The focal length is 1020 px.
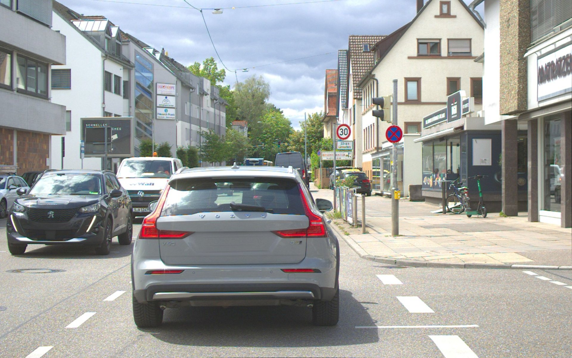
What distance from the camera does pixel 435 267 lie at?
16096 mm

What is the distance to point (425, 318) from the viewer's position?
393 inches

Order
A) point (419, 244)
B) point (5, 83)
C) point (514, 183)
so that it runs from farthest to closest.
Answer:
1. point (5, 83)
2. point (514, 183)
3. point (419, 244)

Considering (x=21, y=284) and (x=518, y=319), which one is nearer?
(x=518, y=319)

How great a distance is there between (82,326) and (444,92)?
191 feet

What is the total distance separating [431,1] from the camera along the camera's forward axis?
241 ft

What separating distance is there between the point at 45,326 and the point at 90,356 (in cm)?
173

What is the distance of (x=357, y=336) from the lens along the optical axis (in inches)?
352

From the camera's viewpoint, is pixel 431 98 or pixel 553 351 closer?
pixel 553 351

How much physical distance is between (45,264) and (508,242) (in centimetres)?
898

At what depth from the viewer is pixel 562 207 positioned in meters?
27.4

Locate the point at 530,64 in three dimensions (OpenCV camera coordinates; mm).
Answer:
(6288, -2811, 26081)

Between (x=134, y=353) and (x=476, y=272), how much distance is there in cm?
792

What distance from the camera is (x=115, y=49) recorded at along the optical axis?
79829 mm

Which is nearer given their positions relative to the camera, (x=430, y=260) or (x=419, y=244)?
(x=430, y=260)

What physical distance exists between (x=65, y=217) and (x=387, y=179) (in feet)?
137

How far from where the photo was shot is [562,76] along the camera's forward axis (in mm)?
23468

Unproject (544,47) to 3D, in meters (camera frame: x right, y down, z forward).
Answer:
(6.46, -3.15, 25.32)

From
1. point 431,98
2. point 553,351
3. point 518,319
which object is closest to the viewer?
point 553,351

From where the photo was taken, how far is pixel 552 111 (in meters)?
24.9

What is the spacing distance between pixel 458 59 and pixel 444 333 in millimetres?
58574

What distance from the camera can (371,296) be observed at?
11858mm

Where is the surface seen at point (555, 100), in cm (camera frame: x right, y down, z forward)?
(644, -176, 2423)
